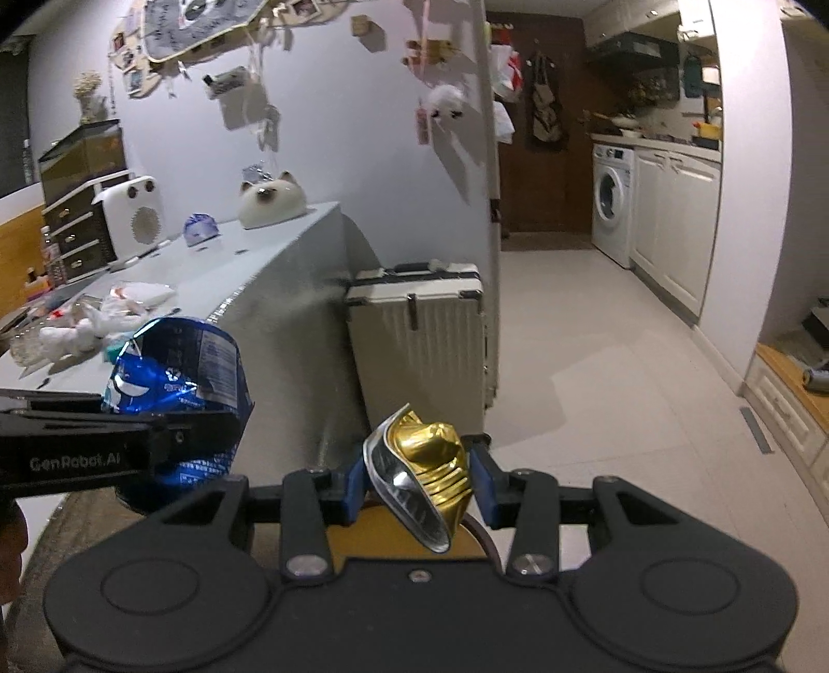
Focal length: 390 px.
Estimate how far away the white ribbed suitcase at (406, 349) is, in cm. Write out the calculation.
Actual size ~ 33.8 cm
Endpoints: (353, 351), (485, 347)
Size in pixels = sqrt((485 - 353)**2 + (351 - 347)**2) = 132 px
Distance from the camera = focal length * actual size / size in pixels = 390 * 33.8 / 132 = 99.9 cm
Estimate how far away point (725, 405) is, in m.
1.156
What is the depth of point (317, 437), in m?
0.708
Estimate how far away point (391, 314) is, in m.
0.925
